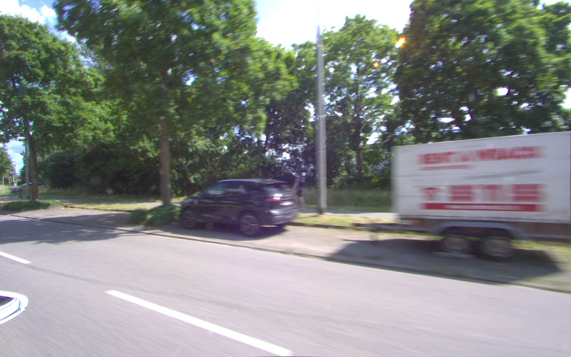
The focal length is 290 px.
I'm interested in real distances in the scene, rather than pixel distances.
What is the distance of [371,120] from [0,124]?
27.0m

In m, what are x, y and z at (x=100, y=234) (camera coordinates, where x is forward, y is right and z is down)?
(9.50, -6.04, 1.58)

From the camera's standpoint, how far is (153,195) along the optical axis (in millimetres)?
25313

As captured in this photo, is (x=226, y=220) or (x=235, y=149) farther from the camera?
(x=235, y=149)

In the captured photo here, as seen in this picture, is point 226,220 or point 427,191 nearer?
point 427,191

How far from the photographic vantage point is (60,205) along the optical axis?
19.1 metres

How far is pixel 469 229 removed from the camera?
5.89 m

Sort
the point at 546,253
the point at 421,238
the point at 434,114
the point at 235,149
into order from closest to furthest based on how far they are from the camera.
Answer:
the point at 546,253 → the point at 421,238 → the point at 434,114 → the point at 235,149

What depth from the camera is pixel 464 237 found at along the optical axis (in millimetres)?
5739

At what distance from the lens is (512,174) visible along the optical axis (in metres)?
5.48

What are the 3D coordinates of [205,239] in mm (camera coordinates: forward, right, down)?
(8407, -2311, 1524)

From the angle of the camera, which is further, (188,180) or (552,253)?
(188,180)

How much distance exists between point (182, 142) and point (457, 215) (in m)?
21.6

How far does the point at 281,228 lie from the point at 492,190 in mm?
5944

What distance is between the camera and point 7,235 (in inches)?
369

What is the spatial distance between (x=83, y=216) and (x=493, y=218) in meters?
16.7

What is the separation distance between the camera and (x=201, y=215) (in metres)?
9.55

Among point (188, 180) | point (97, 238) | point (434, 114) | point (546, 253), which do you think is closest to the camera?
point (546, 253)

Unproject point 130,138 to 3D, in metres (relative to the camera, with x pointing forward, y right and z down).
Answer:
(22.36, -11.91, -3.35)

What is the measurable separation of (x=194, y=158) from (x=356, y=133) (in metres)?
13.7

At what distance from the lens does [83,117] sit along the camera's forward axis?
1898 cm

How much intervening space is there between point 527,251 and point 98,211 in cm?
1870

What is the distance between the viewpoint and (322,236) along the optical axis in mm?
8465
